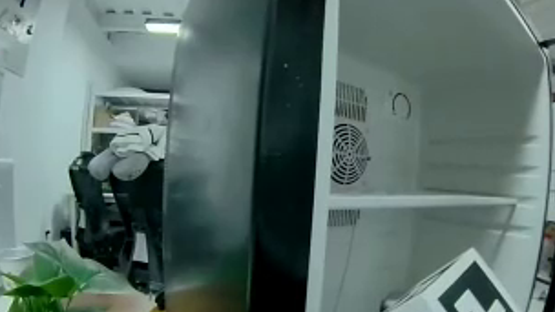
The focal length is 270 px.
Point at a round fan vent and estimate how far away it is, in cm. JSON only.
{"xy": [351, 154], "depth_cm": 35.9}
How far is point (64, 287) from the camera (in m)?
0.213
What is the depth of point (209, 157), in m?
0.113
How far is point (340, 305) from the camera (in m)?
0.393
